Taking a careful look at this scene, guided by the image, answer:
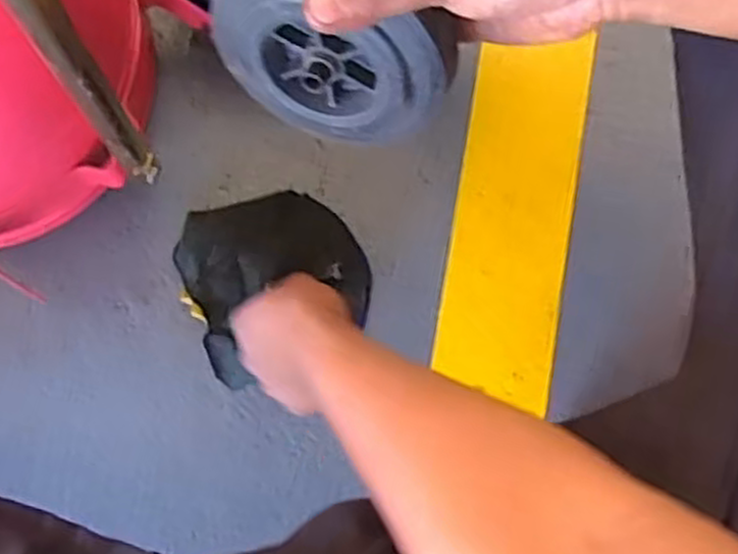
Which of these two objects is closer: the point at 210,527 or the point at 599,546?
the point at 599,546

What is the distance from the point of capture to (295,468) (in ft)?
2.13

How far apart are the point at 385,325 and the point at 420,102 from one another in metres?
0.31

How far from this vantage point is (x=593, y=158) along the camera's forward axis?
717 millimetres

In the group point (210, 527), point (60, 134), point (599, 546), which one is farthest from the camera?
point (210, 527)

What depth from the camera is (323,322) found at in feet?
1.50

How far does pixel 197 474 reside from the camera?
63.8cm

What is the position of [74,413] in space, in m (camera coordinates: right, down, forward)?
(-0.235, 0.109, 0.623)

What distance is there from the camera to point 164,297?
2.157 feet

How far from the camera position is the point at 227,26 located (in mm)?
393

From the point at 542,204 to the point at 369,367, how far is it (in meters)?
0.36

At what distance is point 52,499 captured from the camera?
0.61 m

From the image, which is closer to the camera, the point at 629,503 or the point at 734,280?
the point at 629,503

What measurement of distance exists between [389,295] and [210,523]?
23.8cm

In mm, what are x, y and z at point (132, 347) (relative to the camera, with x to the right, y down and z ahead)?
(-193, 57, 640)

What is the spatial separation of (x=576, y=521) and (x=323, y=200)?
45.2 centimetres

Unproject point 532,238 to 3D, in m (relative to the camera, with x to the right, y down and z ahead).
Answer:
(0.142, -0.034, 0.704)

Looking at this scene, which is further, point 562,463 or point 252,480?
point 252,480

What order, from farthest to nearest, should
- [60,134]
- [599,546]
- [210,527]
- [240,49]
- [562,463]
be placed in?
[210,527], [60,134], [240,49], [562,463], [599,546]

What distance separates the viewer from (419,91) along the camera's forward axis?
38.6cm

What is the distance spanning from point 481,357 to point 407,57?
0.36 m

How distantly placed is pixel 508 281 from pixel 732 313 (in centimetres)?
28.9

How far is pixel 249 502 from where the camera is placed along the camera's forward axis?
0.64 meters
